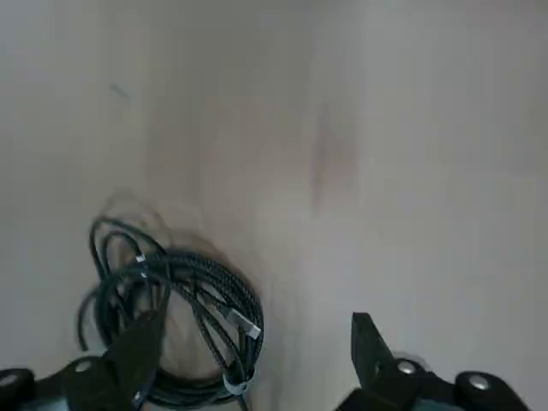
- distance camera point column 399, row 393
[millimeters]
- ~84 millimeters
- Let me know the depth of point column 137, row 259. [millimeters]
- ~264 millimeters
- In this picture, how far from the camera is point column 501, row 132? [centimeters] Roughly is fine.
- ~23 centimeters
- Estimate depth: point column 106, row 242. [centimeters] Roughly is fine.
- ~27 centimeters
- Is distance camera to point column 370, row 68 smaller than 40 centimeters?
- Yes
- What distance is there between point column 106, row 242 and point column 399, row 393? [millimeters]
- ~254 millimeters
